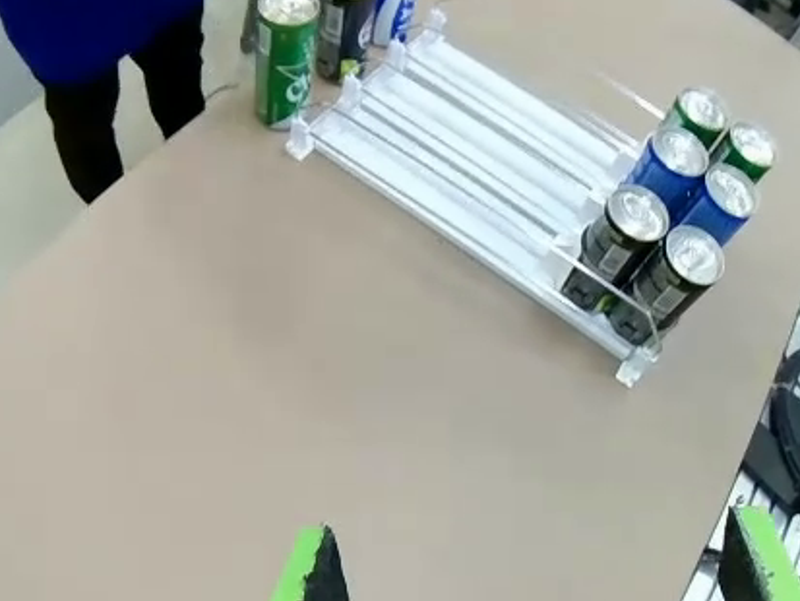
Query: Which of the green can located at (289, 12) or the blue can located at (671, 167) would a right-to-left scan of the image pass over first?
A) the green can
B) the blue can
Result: B
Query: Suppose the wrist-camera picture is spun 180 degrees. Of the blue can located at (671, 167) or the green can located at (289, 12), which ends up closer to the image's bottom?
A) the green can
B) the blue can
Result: A
